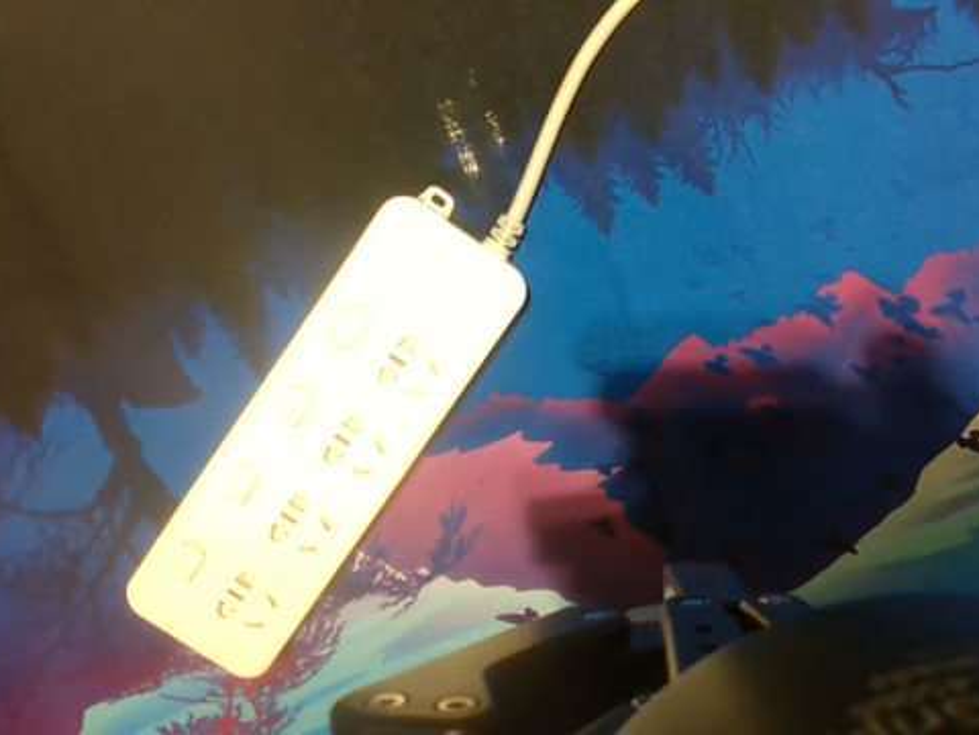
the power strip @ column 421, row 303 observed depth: 40cm
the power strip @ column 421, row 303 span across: 7cm
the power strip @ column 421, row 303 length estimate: 23cm
